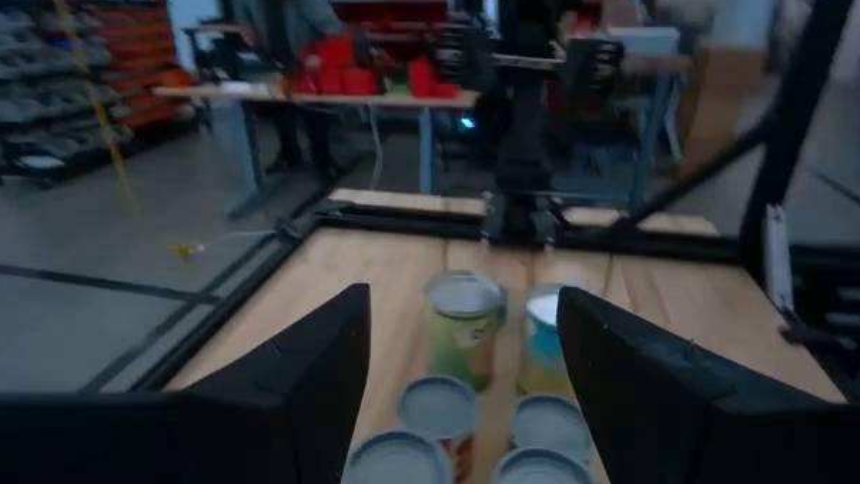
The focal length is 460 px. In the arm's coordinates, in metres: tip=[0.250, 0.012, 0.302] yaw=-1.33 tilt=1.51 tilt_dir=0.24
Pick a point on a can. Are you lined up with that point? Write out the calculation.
Can: at (437, 403)
Spot straight below the gripper: below the image
Offset right in the image ≈ -0.005 m
Offset up in the image ≈ 0.185 m
Image right, in the arm's axes = (cos(yaw), sin(yaw)) = (cos(-1.33), sin(-1.33)) = (0.238, -0.971)
Image up, in the arm's axes = (-sin(yaw), cos(yaw)) = (0.971, 0.238)
Move = offset right · image right + offset up · image up = -0.005 · (0.238, -0.971) + 0.185 · (0.971, 0.238) = (0.178, 0.049) m
New position = tip + move = (0.250, 0.012) + (0.178, 0.049) = (0.428, 0.061) m
Length of the move = √(0.178² + 0.049²) = 0.185 m
Lined up (within 0.02 m)? 0.185 ≥ 0.02, so no
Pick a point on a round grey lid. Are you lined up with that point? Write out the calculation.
Round grey lid: at (548, 421)
Spot straight below the gripper: below the image
Offset right in the image ≈ 0.079 m
Offset up in the image ≈ 0.168 m
Image right, in the arm's axes = (cos(yaw), sin(yaw)) = (cos(-1.33), sin(-1.33)) = (0.238, -0.971)
Image up, in the arm's axes = (-sin(yaw), cos(yaw)) = (0.971, 0.238)
Move = offset right · image right + offset up · image up = 0.079 · (0.238, -0.971) + 0.168 · (0.971, 0.238) = (0.182, -0.037) m
New position = tip + move = (0.250, 0.012) + (0.182, -0.037) = (0.432, -0.025) m
Length of the move = √(0.182² + (-0.037)²) = 0.186 m
Lined up (within 0.02 m)? 0.186 ≥ 0.02, so no
